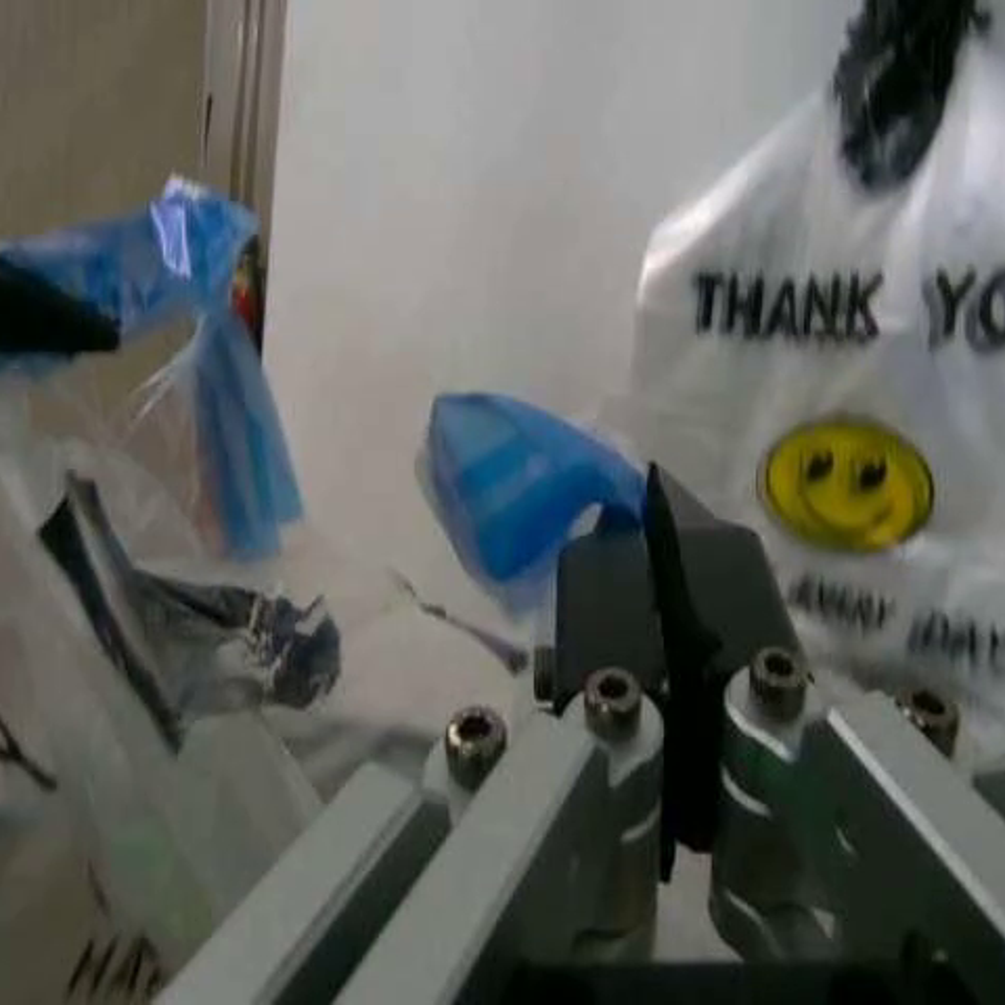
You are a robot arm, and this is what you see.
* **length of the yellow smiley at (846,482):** 103mm
